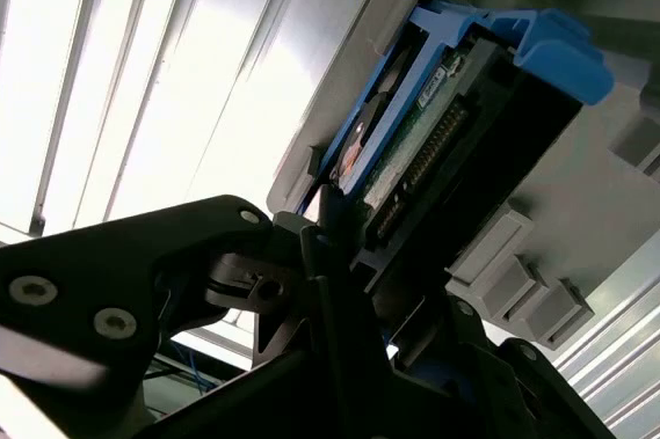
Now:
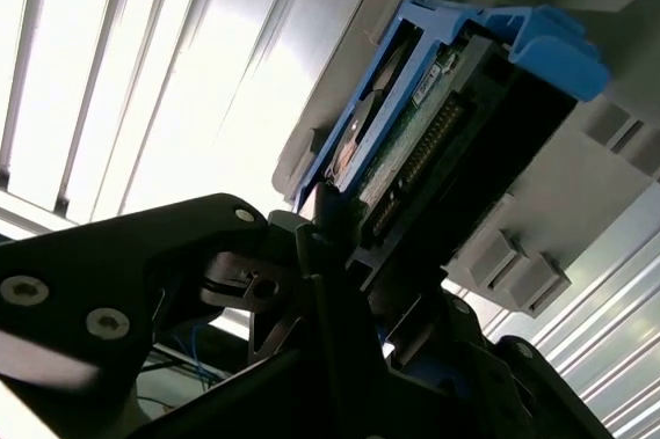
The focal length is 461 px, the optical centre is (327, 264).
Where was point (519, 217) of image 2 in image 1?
[536, 242]
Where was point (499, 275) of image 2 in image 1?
[515, 305]
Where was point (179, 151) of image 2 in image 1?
[164, 167]
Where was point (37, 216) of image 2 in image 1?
[11, 237]
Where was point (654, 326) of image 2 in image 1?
out of view
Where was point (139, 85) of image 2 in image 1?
[119, 95]
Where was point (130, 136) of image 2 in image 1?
[110, 151]
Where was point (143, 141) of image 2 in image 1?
[124, 157]
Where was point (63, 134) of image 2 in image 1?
[36, 149]
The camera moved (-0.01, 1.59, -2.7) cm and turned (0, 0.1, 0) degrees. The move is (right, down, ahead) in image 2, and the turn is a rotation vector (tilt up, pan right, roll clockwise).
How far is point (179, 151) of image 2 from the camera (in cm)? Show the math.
In image 1: (164, 167)
Lens distortion: small
Without the rotation = (164, 167) rotated by (0, -0.1, 0) degrees = (163, 167)
Shift in x = 163 - 179 = -16 px
Pixels from centre = 163 - 327 = -164 px
Depth = (focal length · move right - pixels from centre · move ahead) / shift = (461 · (-0.01) - (-164) · (-2.7)) / (-16) = (-4.61 - 442.8) / (-16) = -447.41 / (-16) = 28.0 cm
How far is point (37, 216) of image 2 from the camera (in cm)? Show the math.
In image 1: (11, 237)
Lens distortion: small
Without the rotation = (11, 237) rotated by (0, -0.1, 0) degrees = (10, 237)
Shift in x = 10 - 37 = -27 px
Pixels from centre = 10 - 327 = -317 px
Depth = (focal length · move right - pixels from centre · move ahead) / shift = (461 · (-0.01) - (-317) · (-2.7)) / (-27) = (-4.61 - 855.9) / (-27) = -860.51 / (-27) = 31.9 cm
